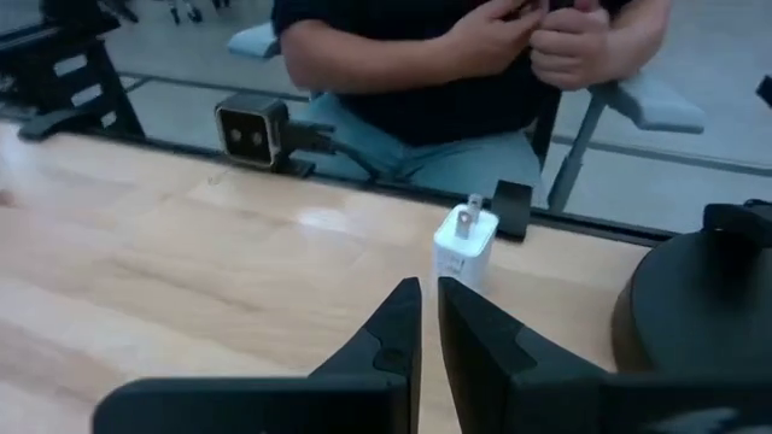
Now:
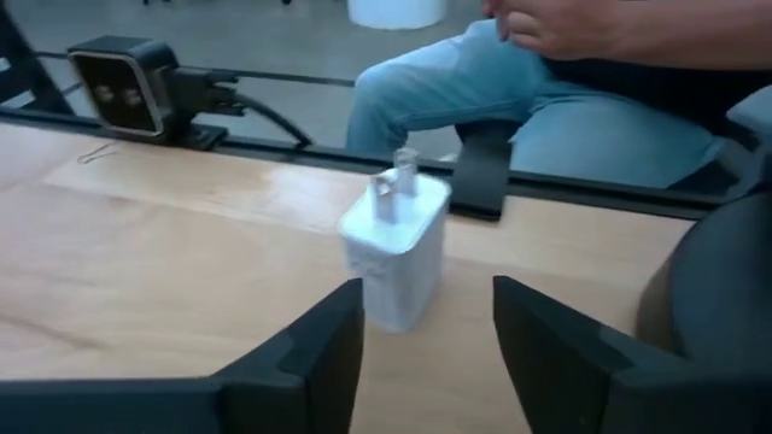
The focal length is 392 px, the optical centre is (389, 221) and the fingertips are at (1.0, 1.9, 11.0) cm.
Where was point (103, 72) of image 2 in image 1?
[239, 121]
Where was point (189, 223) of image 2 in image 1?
[302, 232]
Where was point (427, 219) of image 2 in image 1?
[485, 237]
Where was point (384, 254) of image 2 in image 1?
[462, 257]
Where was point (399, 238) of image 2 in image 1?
[470, 247]
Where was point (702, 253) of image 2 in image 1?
[652, 268]
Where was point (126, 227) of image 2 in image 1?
[256, 232]
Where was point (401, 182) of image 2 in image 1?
[473, 215]
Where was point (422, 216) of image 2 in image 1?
[482, 235]
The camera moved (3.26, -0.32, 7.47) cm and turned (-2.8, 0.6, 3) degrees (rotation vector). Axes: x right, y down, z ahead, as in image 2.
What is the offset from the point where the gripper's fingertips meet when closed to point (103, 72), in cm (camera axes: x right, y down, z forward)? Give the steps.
Match in image 1: (239, 121)
Lens distortion: small
Without the rotation = (239, 121) rotated by (2.8, -0.6, -3) degrees = (227, 108)
Parallax in x = 227 − 103 = 124 px
Pixels from centre = 227 − 389 = -162 px
Depth = (focal length × move right − pixels from centre × move ahead) ÷ parallax = (392 × 3.26 − (-162) × 7.47) ÷ 124 = (1277.92 − (-1210.14)) ÷ 124 = 2488.06 ÷ 124 = 20.1 cm
Right of the camera ≈ -14.9 cm
Down from the camera ≈ -7.7 cm
Offset = (right, down, depth) − fingertips = (-14.9, -7.7, 20.1) − (1.0, 1.9, 11.0) = (-15.9, -9.6, 9.1) cm
If I closed now, would that point be between the fingertips? no
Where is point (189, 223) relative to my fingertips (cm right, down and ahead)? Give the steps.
Match in image 1: (302, 232)
Lens distortion: small
Without the rotation = (302, 232) rotated by (2.8, -0.6, -3) degrees = (298, 218)
Parallax in x = 298 − 189 = 109 px
Pixels from centre = 298 − 389 = -91 px
Depth = (focal length × move right − pixels from centre × move ahead) ÷ parallax = (392 × 3.26 − (-91) × 7.47) ÷ 109 = (1277.92 − (-679.77)) ÷ 109 = 1957.69 ÷ 109 = 18.0 cm
Right of the camera = (x − centre x) × depth ÷ focal length = (189 − 389) × 18.0 ÷ 392 = -9.2 cm
Down from the camera = (y − centre y) × depth ÷ focal length = (223 − 221) × 18.0 ÷ 392 = 0.1 cm
Offset = (right, down, depth) − fingertips = (-9.2, 0.1, 18.0) − (1.0, 1.9, 11.0) = (-10.2, -1.8, 7.0) cm
If I closed now, would that point be between the fingertips? no
